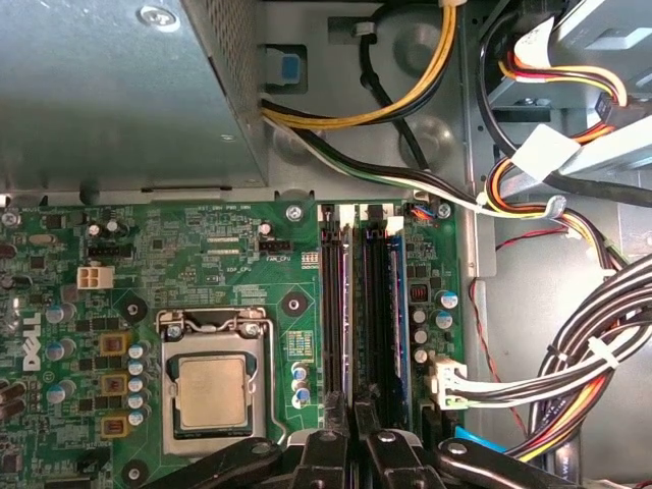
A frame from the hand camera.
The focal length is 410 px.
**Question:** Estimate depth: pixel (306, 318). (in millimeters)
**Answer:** about 191mm

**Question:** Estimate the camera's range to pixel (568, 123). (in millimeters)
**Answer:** about 210mm

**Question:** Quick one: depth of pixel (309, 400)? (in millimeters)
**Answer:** about 188mm

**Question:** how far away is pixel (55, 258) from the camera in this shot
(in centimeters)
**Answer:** about 18.6cm

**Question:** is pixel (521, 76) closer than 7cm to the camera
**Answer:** nope

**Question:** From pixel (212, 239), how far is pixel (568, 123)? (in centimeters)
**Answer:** about 19.3cm

